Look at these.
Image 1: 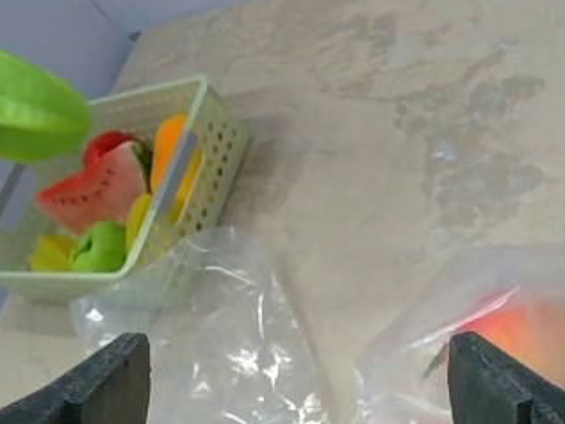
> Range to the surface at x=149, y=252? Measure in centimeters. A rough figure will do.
58
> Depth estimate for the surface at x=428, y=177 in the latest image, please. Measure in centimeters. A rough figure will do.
54
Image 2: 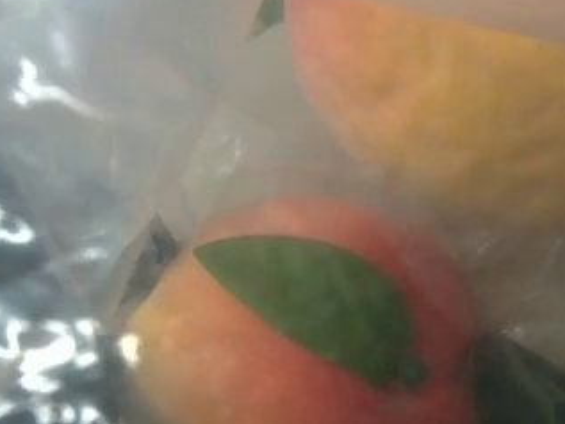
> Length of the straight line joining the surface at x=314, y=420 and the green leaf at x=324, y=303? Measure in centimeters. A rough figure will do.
2
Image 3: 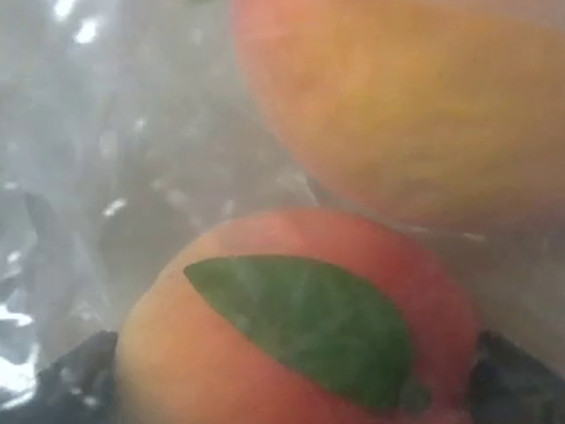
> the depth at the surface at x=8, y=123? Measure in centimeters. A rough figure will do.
25
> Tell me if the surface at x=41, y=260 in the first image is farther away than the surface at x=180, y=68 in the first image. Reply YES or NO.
NO
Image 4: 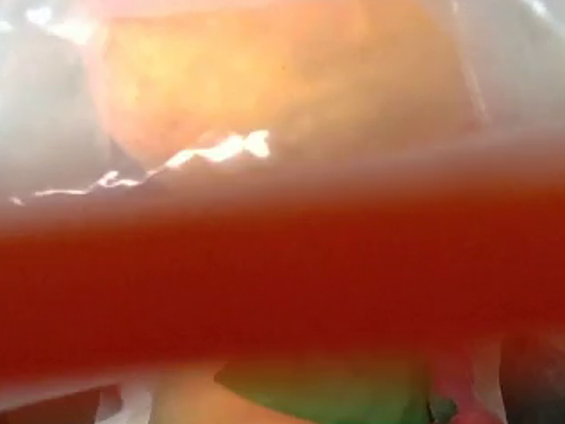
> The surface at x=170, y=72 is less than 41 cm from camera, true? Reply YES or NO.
YES
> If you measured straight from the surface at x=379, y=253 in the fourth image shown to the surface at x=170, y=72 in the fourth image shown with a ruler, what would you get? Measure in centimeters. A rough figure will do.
7
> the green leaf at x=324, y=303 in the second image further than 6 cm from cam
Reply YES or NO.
YES
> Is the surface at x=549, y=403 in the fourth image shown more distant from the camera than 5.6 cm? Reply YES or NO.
YES
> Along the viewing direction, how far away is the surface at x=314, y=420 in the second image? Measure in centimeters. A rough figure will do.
11
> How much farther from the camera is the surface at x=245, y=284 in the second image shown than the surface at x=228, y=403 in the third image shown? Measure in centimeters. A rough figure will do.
2
